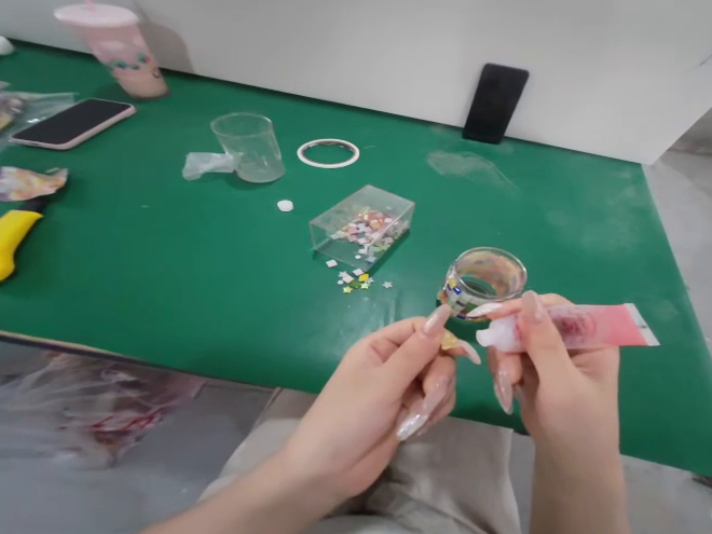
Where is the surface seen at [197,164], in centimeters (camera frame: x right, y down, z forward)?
(-21.0, -18.8, 50.6)

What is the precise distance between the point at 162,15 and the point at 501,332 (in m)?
0.830

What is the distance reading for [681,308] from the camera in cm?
35.9

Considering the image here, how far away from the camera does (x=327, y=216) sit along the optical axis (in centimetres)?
45.5

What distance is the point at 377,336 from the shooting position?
214 millimetres

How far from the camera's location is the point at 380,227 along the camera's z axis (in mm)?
437

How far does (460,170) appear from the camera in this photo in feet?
1.681

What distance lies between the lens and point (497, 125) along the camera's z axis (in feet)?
1.731

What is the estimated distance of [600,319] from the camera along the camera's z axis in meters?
0.160

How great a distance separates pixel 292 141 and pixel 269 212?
20.0 cm

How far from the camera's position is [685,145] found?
1387 millimetres

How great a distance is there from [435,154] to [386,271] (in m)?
0.306

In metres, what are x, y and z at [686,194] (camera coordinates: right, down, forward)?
(1.754, -0.495, 1.424)

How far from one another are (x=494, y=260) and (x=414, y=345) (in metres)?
0.199

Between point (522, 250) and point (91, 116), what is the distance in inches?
26.74

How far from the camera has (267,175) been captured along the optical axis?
50.5 cm

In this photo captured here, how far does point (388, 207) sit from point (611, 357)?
0.330 m

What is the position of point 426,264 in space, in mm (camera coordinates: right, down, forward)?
(84, -3, 413)
